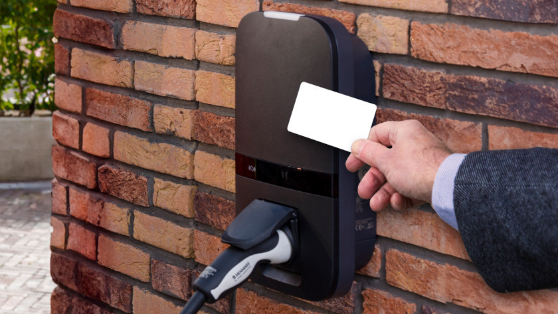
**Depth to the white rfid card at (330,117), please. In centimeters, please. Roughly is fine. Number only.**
108

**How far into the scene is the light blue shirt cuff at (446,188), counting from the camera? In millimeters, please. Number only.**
995

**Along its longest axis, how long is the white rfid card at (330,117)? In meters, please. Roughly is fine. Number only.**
0.09

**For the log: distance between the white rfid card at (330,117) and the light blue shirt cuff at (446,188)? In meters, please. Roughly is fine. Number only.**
0.16

